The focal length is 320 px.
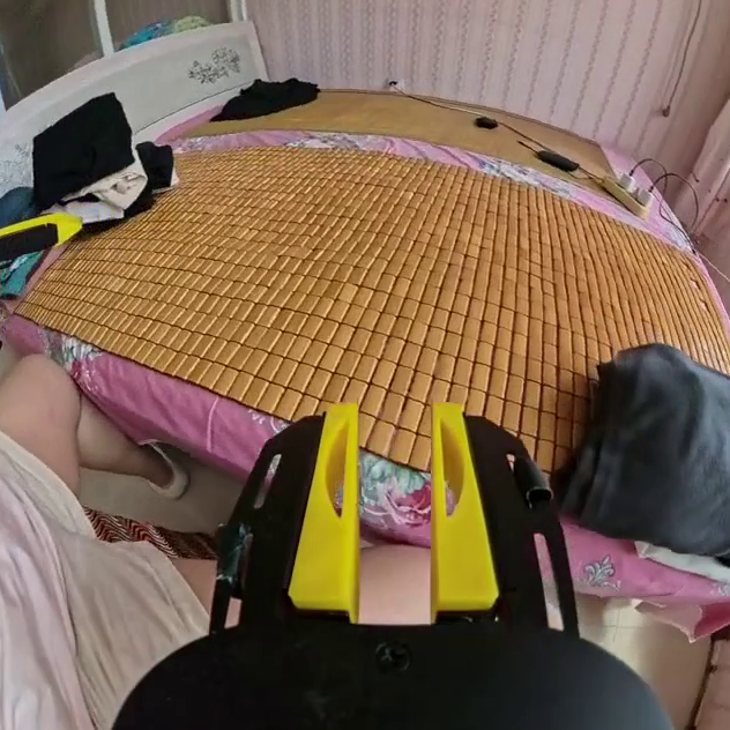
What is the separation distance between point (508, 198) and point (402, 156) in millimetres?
331

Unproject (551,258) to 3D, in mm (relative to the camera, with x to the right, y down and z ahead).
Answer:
(350, -215, 544)

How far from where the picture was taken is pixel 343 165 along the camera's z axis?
78.3 centimetres

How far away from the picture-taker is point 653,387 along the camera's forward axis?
0.266 metres

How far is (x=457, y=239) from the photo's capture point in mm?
568

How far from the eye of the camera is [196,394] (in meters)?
0.397

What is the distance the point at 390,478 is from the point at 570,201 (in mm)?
861

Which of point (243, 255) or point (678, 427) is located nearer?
point (678, 427)

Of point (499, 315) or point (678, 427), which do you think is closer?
point (678, 427)

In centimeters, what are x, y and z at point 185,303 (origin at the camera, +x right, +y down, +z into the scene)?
(-29.7, -10.7, 49.6)

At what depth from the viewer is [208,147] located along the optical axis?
101.1 cm

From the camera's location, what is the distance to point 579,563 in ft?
0.893

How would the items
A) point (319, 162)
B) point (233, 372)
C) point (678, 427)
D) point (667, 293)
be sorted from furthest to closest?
point (319, 162) → point (667, 293) → point (233, 372) → point (678, 427)

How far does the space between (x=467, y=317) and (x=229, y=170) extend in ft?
2.704

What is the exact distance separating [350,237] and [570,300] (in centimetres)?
39.9

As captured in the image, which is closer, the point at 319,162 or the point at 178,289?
the point at 178,289

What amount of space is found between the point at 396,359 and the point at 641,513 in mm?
332

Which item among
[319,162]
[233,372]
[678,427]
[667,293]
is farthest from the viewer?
[319,162]

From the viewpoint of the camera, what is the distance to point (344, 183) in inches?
28.19

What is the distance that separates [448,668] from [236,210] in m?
0.803

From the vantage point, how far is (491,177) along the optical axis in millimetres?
758

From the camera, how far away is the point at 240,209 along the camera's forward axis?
0.668 m

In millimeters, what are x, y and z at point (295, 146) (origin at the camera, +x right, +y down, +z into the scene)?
(-233, -700, 912)
